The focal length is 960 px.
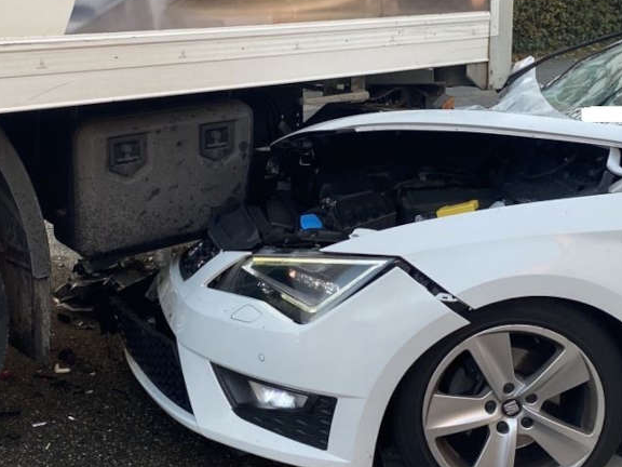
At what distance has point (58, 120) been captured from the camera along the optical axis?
390 centimetres

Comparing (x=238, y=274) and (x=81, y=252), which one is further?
(x=81, y=252)

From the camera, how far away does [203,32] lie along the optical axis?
3845 millimetres

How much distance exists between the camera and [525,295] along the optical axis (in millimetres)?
3020

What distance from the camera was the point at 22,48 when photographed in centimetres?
335

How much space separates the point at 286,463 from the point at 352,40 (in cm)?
205

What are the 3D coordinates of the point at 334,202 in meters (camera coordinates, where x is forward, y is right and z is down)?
(3.85, 0.09, -0.12)

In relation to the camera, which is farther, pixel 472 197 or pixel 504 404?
pixel 472 197

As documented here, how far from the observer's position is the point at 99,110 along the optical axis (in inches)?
155

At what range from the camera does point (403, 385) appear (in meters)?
3.11

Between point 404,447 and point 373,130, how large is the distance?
1.27 metres

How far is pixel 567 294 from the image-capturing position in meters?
3.04

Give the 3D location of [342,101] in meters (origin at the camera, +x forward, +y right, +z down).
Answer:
(4.81, 0.16, -0.66)

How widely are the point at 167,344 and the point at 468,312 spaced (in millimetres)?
1178

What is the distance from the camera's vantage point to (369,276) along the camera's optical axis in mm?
3077

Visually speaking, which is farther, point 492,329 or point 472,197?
point 472,197

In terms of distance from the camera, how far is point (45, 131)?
12.9 feet

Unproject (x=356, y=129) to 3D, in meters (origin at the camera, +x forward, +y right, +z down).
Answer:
(3.82, 0.18, -0.41)

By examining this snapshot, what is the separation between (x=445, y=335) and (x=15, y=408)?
6.72 feet

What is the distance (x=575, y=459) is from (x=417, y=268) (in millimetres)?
901

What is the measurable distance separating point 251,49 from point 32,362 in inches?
70.9
